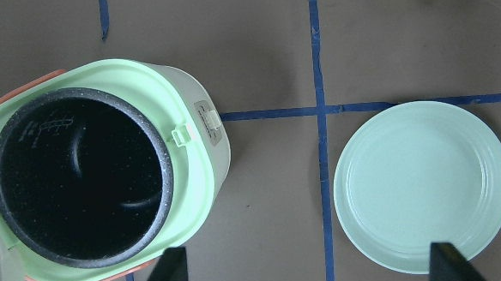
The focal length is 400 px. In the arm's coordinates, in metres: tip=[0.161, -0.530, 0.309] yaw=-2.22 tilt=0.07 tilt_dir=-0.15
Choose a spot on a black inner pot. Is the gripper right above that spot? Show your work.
Black inner pot: pixel (87, 172)
Going straight down, the gripper lands at: (297, 150)
Offset right in the image ≈ -0.216 m
Offset up in the image ≈ -0.012 m
Image right, in the arm's axes = (cos(yaw), sin(yaw)) = (cos(-2.22), sin(-2.22)) = (-0.605, -0.797)
Image up, in the arm's axes = (-sin(yaw), cos(yaw)) = (0.797, -0.605)
Move = offset right × image right + offset up × image up = -0.216 × (-0.605, -0.797) + (-0.012) × (0.797, -0.605) = (0.121, 0.179) m
Target = tip + move = (0.161, -0.530) + (0.121, 0.179) = (0.282, -0.351) m
Distance to move = √(0.121² + 0.179²) = 0.216 m
Lined up (within 0.02 m)? 0.216 ≥ 0.02, so no
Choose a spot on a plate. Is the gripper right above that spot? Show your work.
Plate: pixel (424, 170)
Going straight down, the gripper lands at: (297, 150)
Offset right in the image ≈ 0.148 m
Offset up in the image ≈ -0.025 m
Image right, in the arm's axes = (cos(yaw), sin(yaw)) = (cos(-2.22), sin(-2.22)) = (-0.605, -0.797)
Image up, in the arm's axes = (-sin(yaw), cos(yaw)) = (0.797, -0.605)
Move = offset right × image right + offset up × image up = 0.148 × (-0.605, -0.797) + (-0.025) × (0.797, -0.605) = (-0.109, -0.103) m
Target = tip + move = (0.161, -0.530) + (-0.109, -0.103) = (0.052, -0.633) m
Distance to move = √((-0.109)² + (-0.103)²) = 0.150 m
Lined up (within 0.02 m)? 0.150 ≥ 0.02, so no
